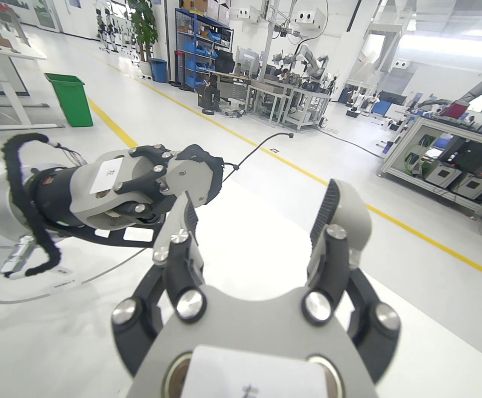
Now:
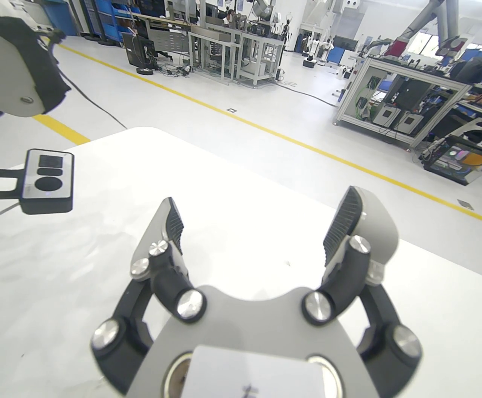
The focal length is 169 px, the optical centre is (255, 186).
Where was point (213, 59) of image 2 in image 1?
[264, 105]
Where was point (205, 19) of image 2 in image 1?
[263, 75]
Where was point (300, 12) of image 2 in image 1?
[347, 70]
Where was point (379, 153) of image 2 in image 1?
[433, 215]
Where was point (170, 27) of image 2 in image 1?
[234, 80]
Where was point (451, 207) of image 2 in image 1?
out of view
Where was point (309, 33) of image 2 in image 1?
[355, 87]
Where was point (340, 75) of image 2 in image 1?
[386, 127]
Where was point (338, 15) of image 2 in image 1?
[385, 74]
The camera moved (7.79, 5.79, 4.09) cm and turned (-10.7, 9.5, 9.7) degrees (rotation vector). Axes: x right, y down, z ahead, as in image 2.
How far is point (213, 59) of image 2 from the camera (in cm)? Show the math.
Match in image 1: (264, 105)
Lens distortion: small
Corrected for the turn = (264, 105) rotated by (10.7, -9.5, -9.7) degrees = (217, 63)
Parallax in x = 217 - 213 = 4 px, too small to triangulate
Estimated depth: about 361.5 cm
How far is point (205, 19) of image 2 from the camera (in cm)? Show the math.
Match in image 1: (263, 75)
Lens distortion: small
Corrected for the turn = (263, 75) rotated by (10.7, -9.5, -9.7) degrees = (209, 23)
Parallax in x = 209 - 205 = 4 px, too small to triangulate
Estimated depth: about 327.5 cm
